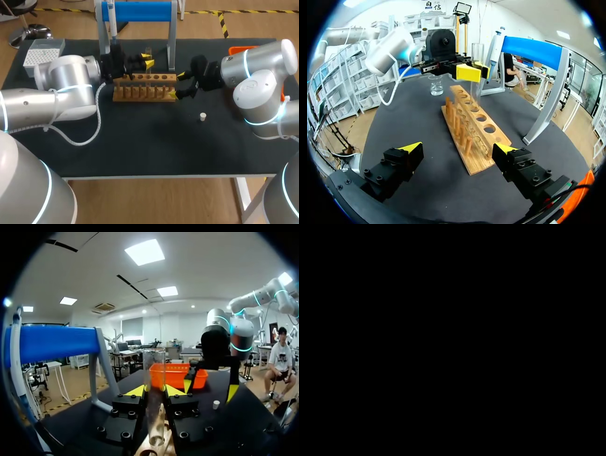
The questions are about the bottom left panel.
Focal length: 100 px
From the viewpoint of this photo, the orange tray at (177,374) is 0.4 meters away.
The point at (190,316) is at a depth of 4.7 meters.
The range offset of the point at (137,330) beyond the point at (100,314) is 1.4 meters.
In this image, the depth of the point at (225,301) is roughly 2.9 meters.
